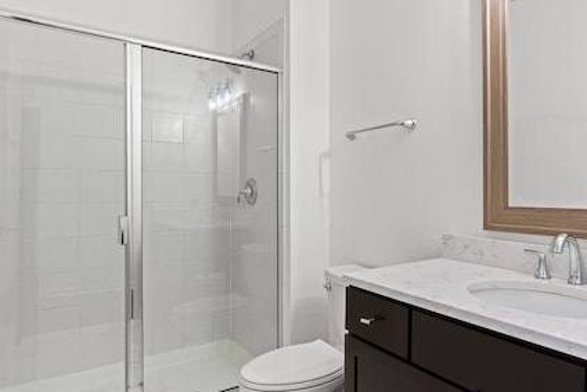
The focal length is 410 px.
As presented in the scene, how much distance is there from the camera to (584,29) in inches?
44.6

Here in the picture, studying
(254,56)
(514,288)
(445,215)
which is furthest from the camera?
(254,56)

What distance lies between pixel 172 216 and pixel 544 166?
6.01ft

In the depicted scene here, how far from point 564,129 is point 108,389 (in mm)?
2282

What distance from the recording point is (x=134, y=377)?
2.10 metres

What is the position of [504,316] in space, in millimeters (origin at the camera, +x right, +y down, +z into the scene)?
(448, 255, 823)

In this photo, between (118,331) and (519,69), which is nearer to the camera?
(519,69)

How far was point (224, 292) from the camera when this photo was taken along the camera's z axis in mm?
2514

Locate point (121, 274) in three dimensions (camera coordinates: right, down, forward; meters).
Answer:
(-0.84, 0.39, 2.18)

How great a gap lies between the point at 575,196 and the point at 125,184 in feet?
6.35

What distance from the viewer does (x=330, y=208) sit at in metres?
2.34

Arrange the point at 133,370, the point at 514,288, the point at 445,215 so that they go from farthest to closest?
1. the point at 133,370
2. the point at 445,215
3. the point at 514,288

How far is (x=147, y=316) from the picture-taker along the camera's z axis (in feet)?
7.38

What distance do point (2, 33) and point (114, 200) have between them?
0.87 metres

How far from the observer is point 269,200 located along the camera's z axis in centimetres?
241

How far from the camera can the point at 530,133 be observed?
1280mm

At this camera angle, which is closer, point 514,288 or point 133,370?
point 514,288

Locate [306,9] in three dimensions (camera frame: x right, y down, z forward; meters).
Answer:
(0.08, -1.03, 2.27)

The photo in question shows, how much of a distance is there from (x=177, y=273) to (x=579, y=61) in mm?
2114

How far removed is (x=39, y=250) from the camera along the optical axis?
227cm

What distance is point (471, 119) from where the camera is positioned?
4.83 feet

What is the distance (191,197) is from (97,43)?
0.87 m
